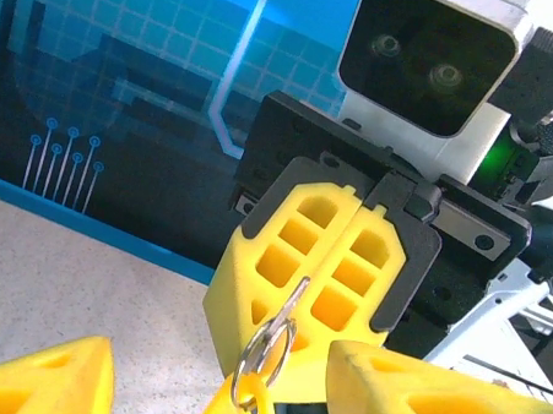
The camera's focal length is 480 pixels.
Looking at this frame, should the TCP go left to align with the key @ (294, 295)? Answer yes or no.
no

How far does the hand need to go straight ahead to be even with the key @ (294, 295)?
The gripper's remaining advance to be level with the key @ (294, 295) is 3.1 centimetres.

